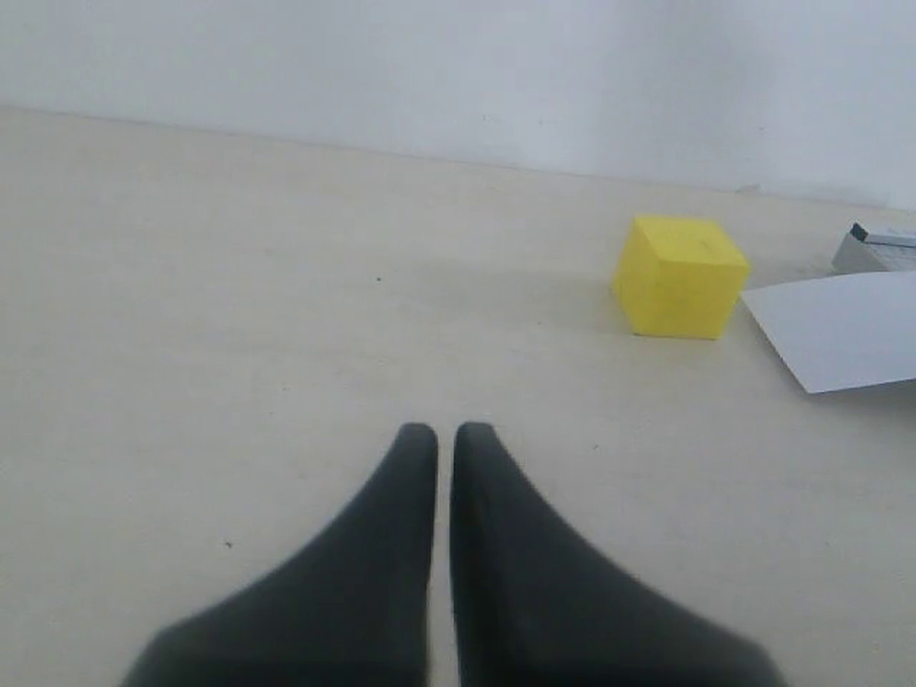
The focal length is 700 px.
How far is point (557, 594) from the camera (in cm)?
6.6
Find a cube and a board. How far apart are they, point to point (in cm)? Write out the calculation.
Cube: pixel (680, 276), depth: about 45.2 cm
Board: pixel (880, 248), depth: about 56.0 cm
Offset across the image: about 19.3 cm
Depth offset = 56.0 - 45.2 = 10.8 cm
Straight-line distance = sqrt(offset across the image^2 + depth offset^2) = sqrt(19.3^2 + 10.8^2) = 22.1 cm
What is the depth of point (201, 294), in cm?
45.0
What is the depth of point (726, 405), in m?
0.426
